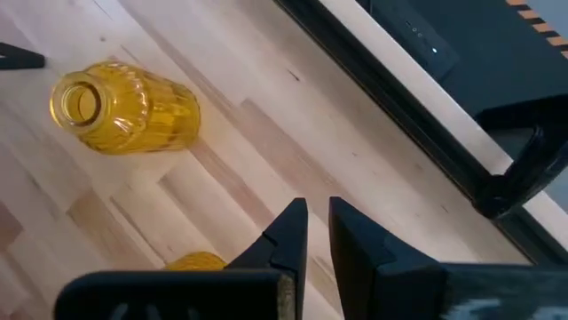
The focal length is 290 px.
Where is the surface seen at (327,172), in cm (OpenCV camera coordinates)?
(3.0, 1.0, 23.9)

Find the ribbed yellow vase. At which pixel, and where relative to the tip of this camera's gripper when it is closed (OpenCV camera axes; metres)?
[124, 106], offset (-0.107, -0.050, 0.058)

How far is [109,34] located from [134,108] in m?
0.14

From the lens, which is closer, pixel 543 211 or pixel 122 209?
pixel 543 211

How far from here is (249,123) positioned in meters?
0.24

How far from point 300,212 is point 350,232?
0.02 metres

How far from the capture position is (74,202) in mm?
271

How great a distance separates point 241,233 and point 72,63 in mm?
222

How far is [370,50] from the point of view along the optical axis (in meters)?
0.21

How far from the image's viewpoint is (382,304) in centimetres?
5.7

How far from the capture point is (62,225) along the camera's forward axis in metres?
0.27

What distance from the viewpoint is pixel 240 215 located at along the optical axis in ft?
0.82

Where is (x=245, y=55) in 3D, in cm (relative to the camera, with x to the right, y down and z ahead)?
(-3.8, -8.8, 24.3)

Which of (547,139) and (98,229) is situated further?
(98,229)

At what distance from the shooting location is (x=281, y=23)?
0.778 feet

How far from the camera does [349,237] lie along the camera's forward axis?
2.95 inches

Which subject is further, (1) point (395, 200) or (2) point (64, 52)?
(2) point (64, 52)

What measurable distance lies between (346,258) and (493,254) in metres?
0.21
